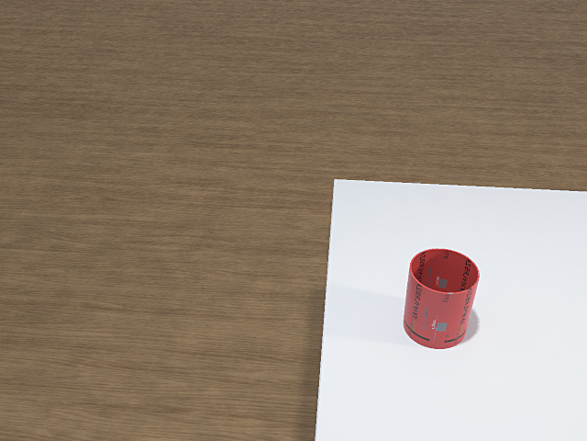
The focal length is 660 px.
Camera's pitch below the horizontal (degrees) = 37
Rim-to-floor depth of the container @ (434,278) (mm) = 99
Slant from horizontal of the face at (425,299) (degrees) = 89
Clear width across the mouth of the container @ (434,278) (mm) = 86
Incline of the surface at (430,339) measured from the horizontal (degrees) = 88
